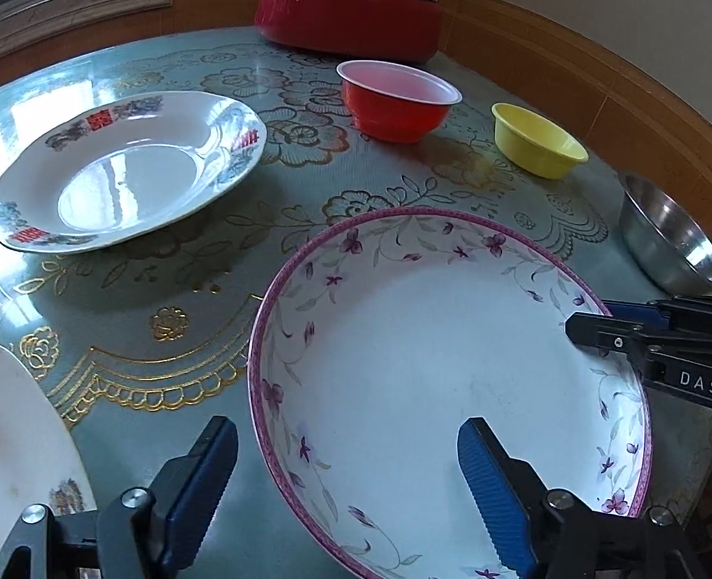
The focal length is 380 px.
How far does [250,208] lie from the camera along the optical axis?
0.237 m

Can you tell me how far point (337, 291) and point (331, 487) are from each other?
93 millimetres

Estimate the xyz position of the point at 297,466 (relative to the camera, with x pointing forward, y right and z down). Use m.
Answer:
(0.131, -0.022, 0.067)

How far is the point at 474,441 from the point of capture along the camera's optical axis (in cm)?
10.6

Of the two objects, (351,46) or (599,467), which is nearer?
(599,467)

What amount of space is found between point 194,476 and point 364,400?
0.092 metres

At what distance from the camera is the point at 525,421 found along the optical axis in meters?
0.165

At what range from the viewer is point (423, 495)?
13.6 cm

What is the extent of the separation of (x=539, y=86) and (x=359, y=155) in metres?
1.272

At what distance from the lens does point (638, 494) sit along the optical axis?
0.391ft

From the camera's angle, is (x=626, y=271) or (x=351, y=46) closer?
(x=626, y=271)

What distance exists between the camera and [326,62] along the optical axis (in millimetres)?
485

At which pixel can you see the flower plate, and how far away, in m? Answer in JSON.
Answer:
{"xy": [411, 358], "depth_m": 0.177}

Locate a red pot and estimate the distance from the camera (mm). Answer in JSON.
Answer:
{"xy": [350, 20], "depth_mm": 457}

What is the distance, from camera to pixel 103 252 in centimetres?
19.2

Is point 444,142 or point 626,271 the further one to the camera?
point 444,142

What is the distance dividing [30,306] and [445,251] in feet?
0.819

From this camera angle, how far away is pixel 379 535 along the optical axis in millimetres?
122

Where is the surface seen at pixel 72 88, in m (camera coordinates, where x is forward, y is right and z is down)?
(0.360, -0.392, -0.294)
